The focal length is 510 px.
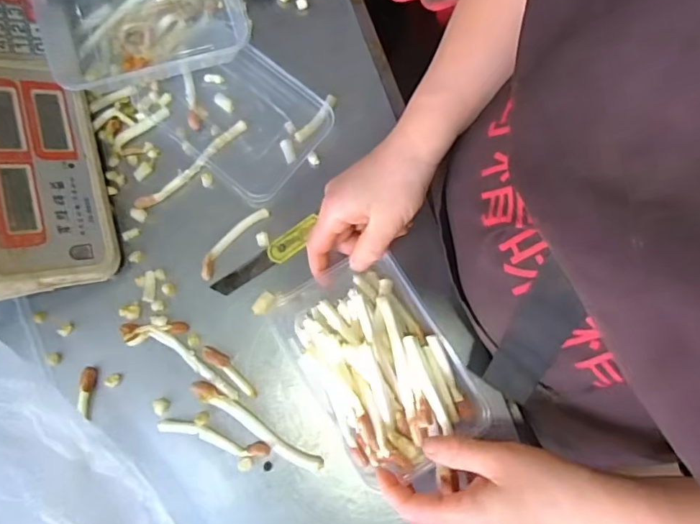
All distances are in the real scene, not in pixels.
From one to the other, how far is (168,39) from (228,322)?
27.2 cm

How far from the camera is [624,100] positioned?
0.188 meters

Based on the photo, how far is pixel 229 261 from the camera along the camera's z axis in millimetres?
445

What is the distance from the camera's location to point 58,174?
1.378ft

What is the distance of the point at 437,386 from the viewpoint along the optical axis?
0.390 m

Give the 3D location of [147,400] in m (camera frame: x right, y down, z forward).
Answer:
(-0.172, 0.117, 0.431)

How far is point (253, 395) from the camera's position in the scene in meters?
0.426

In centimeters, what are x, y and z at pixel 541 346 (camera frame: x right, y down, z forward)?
(11.9, 5.3, 32.2)

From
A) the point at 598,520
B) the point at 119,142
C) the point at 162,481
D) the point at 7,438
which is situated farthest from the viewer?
the point at 119,142

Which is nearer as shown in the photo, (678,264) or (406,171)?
(678,264)

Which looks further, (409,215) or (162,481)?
(162,481)

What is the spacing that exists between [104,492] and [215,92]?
0.342 m

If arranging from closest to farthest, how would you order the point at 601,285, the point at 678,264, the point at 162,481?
the point at 678,264 → the point at 601,285 → the point at 162,481

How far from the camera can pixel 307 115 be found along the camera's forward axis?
0.467 metres

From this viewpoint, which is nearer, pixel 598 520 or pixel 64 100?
pixel 598 520

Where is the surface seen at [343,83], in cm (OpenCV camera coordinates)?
(-0.6, -16.7, 47.4)

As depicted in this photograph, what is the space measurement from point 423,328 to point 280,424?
0.142 m

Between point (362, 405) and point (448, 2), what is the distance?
42.6 cm

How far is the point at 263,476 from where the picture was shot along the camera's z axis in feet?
1.372

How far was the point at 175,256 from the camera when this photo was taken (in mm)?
449

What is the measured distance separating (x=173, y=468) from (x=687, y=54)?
1.394ft

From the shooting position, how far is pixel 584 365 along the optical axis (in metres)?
0.303

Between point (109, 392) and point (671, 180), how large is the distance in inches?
16.91
